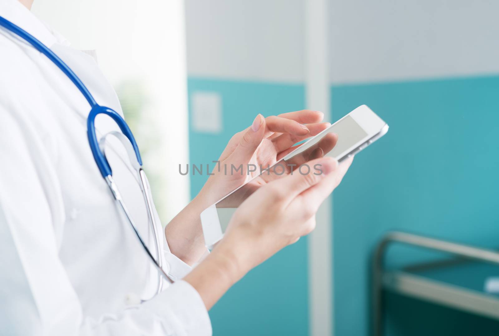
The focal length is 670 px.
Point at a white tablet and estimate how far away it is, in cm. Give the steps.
Position in the image: (297, 159)
Endpoints: (202, 225), (376, 115)
Size in the image = sqrt((376 - 202)^2 + (225 - 115)^2) = 206 px
Actual size: about 18.5 cm
Distance = focal length * actual size / size in the image = 670 * 18.5 / 206 = 60.2 cm
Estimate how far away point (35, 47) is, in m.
0.55
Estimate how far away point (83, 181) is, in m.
0.53
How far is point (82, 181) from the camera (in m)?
0.53
